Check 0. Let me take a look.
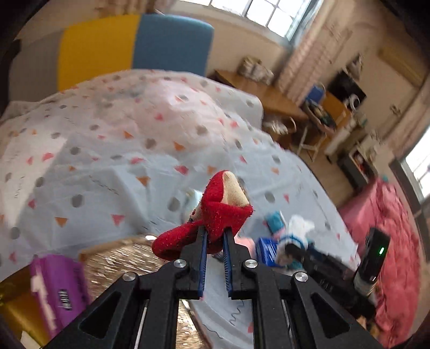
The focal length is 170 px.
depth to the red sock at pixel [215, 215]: 11 centimetres
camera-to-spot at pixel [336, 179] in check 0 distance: 168 centimetres
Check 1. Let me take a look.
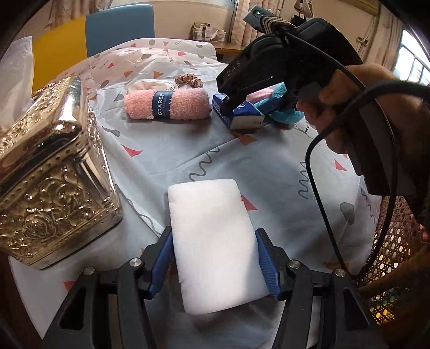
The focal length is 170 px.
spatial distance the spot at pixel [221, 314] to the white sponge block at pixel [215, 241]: 6 centimetres
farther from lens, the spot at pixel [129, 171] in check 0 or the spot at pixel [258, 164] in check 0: the spot at pixel [258, 164] in check 0
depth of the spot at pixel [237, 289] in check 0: 7 centimetres
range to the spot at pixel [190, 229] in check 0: 12 centimetres
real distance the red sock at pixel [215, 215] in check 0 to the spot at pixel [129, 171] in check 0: 29 centimetres
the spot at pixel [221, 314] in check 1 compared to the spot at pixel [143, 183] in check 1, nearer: the spot at pixel [221, 314] in check 1
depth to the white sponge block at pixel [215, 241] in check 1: 11 centimetres
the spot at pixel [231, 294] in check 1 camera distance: 9 centimetres
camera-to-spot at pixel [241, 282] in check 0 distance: 7 centimetres
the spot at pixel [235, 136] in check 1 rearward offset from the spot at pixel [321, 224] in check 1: 7 centimetres
